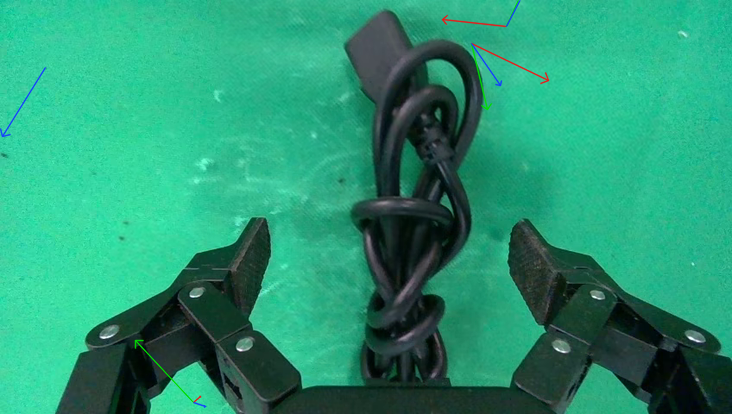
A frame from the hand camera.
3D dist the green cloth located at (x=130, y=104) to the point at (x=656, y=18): 23.0 cm
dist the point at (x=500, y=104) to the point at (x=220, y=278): 13.4 cm
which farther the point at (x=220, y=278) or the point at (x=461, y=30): the point at (x=461, y=30)
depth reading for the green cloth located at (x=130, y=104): 16.6 cm
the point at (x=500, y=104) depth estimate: 16.6 cm
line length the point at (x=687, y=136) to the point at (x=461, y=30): 11.5 cm
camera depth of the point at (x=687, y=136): 17.0 cm
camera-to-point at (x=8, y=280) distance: 18.8 cm
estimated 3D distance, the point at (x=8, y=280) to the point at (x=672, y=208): 33.0 cm
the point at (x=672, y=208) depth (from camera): 17.8 cm
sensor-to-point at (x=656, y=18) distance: 15.7 cm
